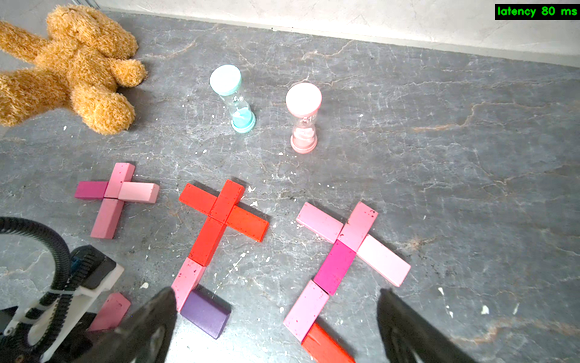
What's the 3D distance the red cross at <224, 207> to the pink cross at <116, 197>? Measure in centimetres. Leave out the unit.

19.3

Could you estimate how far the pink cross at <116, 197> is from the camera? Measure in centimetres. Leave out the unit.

34.0

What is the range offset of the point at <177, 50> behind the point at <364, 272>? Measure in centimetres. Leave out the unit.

19.2

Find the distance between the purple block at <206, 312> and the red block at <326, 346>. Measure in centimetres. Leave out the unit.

15.5

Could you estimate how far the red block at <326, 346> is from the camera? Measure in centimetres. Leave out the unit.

24.0

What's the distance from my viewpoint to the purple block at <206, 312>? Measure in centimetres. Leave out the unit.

26.6

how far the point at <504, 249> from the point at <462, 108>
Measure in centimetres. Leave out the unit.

20.1

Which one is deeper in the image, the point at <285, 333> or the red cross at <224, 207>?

red cross at <224, 207>

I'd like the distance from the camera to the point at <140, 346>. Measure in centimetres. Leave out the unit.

7.0

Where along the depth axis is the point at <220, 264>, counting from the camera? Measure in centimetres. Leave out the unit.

29.6

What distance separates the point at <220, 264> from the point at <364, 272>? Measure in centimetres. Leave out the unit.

20.0

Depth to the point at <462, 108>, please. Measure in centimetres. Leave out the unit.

32.5

